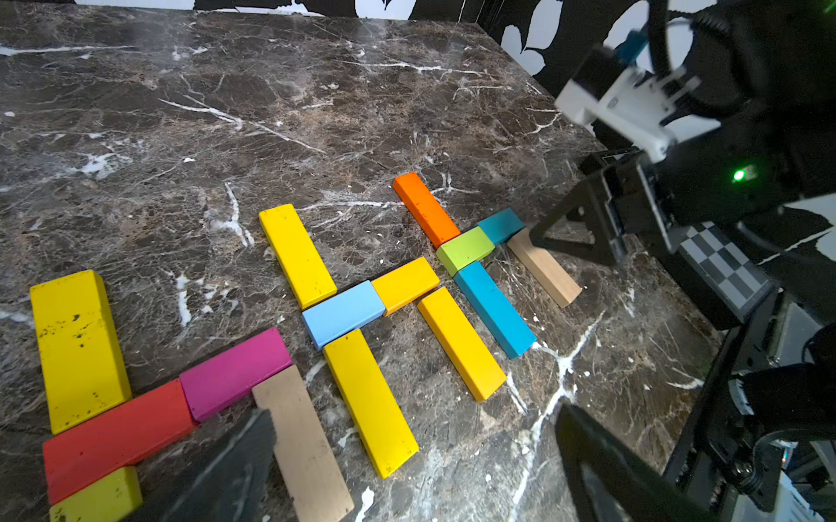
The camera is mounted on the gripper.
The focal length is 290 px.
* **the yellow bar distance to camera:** 0.207 m
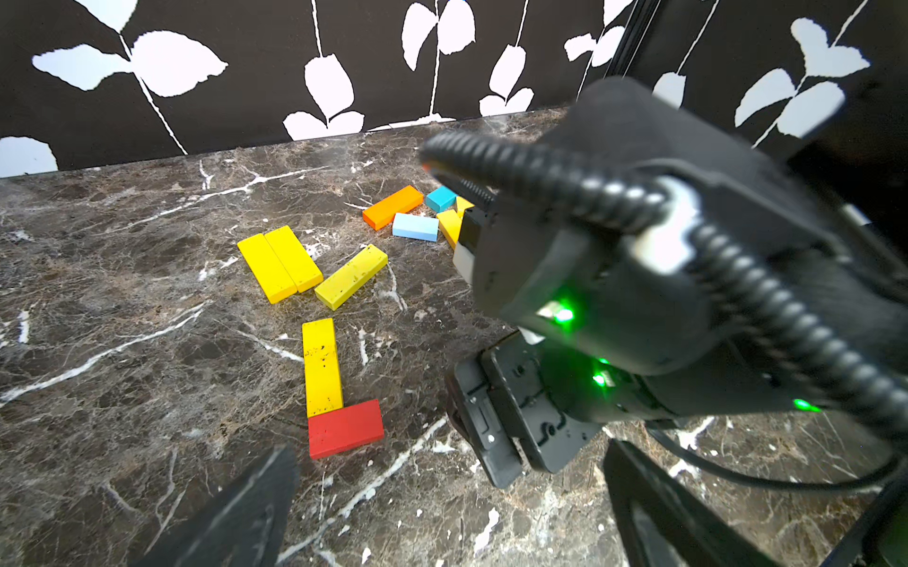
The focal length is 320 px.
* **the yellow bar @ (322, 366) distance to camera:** 0.299 m
